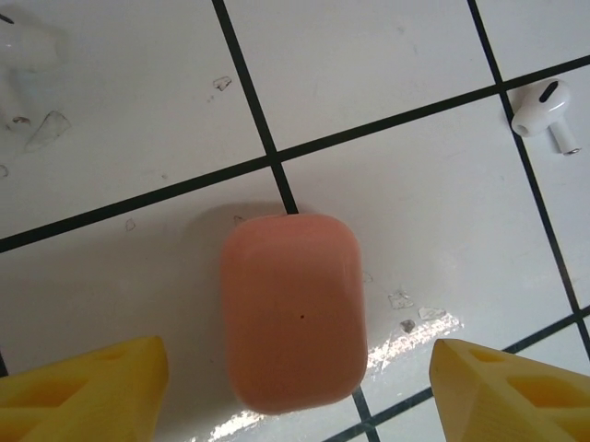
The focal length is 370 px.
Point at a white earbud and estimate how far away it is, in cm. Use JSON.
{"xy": [543, 112], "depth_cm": 13.9}
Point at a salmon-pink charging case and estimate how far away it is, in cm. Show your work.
Position in the image: (290, 314)
Edges: (286, 216), (300, 408)
Apparent size = sqrt((300 - 286)**2 + (408 - 216)**2) = 193 px
Real size ~ 5.7 cm
Depth = focal length * real size / apparent size = 370 * 5.7 / 193 = 10.9 cm
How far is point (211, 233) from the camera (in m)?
0.121
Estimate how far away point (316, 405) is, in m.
0.107
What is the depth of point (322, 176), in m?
0.130
